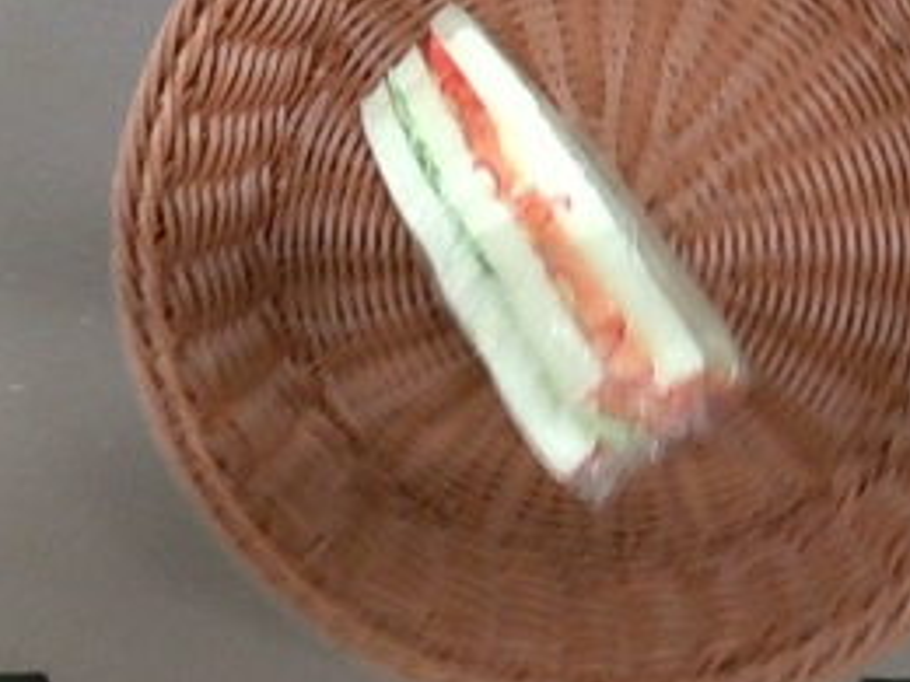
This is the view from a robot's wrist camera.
Query: Perspective aside, which is smaller, the sandwich seen at x=540, y=285 or the basket seen at x=908, y=180?
Result: sandwich
Query: Find the basket seen at x=908, y=180 in the image. Is the sandwich seen at x=540, y=285 to the right or left of it?
Result: left
Query: With the basket seen at x=908, y=180 as the reference, is the sandwich seen at x=540, y=285 down or up on screen?
Result: down
